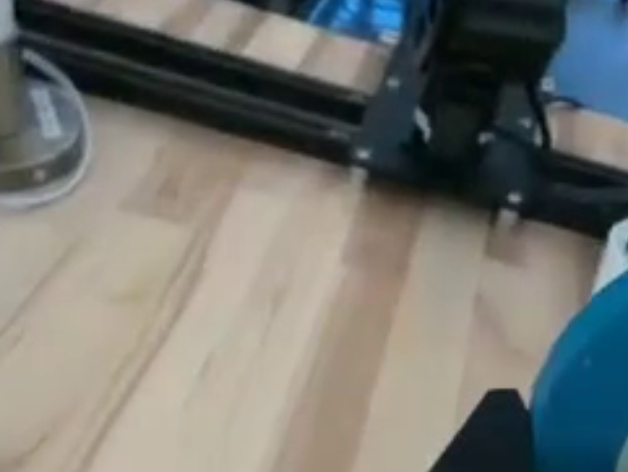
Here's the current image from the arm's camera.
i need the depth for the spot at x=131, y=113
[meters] 0.622 m
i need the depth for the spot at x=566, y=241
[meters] 0.580 m
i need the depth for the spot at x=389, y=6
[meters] 2.336 m
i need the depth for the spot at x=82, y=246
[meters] 0.514 m
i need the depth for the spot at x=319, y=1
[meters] 2.288 m
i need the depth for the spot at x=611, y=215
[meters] 0.578 m
